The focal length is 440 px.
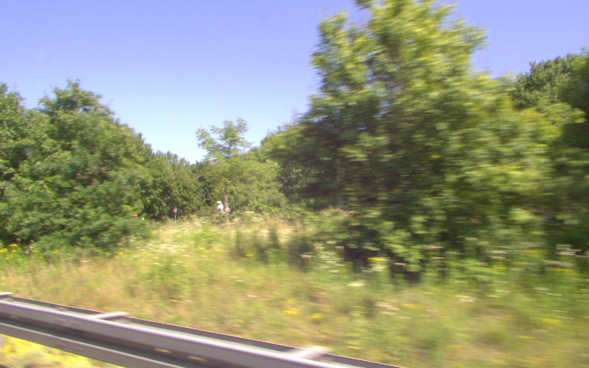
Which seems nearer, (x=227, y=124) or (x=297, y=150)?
(x=297, y=150)

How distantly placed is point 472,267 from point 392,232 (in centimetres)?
135

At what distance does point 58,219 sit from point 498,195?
1004 cm

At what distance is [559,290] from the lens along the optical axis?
17.0 ft

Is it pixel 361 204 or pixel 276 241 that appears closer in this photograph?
pixel 361 204

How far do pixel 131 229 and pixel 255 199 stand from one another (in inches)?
786

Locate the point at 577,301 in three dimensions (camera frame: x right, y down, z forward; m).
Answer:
(3.26, 1.29, 4.93)

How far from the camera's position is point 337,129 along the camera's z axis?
7722 millimetres

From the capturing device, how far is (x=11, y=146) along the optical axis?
12.4 meters

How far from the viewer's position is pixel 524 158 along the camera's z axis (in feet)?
20.6

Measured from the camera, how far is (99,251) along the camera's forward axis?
34.7ft

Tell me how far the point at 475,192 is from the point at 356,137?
2.04 meters

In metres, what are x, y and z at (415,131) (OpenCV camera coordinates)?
(1.93, -0.80, 7.04)

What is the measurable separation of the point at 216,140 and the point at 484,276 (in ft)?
49.4

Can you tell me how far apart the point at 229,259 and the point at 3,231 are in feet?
26.5

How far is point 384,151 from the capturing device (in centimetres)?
717

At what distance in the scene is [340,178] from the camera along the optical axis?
26.9ft

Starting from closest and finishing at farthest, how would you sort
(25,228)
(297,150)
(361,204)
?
(361,204)
(297,150)
(25,228)

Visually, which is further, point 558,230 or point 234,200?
point 234,200

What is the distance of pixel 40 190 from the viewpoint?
459 inches

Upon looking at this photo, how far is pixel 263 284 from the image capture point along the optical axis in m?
6.97

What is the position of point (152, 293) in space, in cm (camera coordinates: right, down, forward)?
(-237, 178, 733)

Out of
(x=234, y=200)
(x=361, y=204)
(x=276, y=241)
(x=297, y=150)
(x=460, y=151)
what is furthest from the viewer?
(x=234, y=200)
